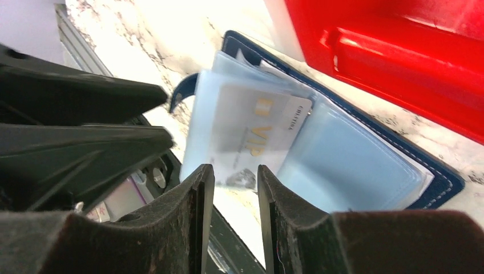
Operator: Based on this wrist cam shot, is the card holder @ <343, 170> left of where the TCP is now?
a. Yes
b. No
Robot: b
